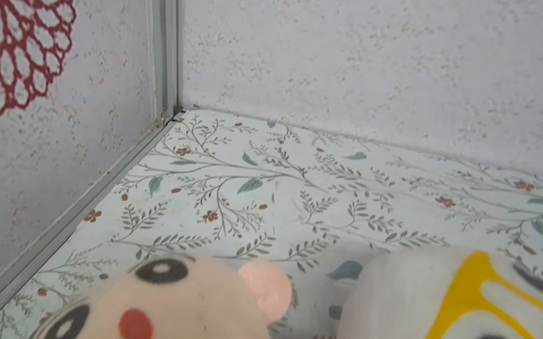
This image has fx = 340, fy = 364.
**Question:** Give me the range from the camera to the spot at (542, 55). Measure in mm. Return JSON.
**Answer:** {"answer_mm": 403}

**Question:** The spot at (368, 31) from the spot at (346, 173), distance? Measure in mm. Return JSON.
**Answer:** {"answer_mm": 152}

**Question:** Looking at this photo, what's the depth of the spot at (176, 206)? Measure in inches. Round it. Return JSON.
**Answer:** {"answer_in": 12}

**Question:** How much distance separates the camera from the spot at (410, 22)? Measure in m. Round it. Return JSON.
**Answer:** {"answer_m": 0.40}

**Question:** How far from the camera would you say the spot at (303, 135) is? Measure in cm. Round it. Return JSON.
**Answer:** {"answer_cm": 43}

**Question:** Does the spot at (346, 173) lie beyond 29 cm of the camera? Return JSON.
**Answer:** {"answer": true}

